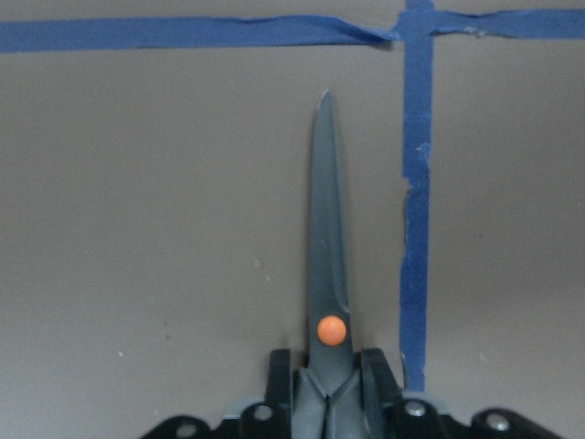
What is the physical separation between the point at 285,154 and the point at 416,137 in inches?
1.84

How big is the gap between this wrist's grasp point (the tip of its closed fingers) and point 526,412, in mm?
79

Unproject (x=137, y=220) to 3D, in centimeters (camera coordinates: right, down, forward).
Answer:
(-5.5, 0.0, 15.0)

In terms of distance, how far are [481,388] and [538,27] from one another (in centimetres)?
13.3

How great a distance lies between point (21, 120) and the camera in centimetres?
14.5

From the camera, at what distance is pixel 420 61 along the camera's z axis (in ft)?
0.484

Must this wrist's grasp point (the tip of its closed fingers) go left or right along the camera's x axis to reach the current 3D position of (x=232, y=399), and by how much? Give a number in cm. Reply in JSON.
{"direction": "left", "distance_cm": 3.5}

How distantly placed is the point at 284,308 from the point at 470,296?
0.069 metres

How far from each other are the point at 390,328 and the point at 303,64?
10.0cm

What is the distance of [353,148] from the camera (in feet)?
0.490

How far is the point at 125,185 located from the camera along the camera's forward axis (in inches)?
5.85

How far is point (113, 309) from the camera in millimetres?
153

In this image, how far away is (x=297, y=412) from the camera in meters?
0.146

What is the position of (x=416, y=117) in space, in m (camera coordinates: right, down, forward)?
(0.043, -0.037, 0.150)

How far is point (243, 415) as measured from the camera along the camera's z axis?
11.3 cm

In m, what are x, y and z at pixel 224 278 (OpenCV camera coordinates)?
(-0.025, 0.021, 0.153)

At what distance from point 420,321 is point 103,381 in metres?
0.119

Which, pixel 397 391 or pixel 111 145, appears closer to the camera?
pixel 397 391

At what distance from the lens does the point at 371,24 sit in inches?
5.73

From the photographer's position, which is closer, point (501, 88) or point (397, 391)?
point (397, 391)

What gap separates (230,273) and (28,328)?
0.076 m

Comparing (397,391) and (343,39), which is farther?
(343,39)

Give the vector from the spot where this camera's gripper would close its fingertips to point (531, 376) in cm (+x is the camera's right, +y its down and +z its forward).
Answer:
(7.8, 0.1, 0.1)

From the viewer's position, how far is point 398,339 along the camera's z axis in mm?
158
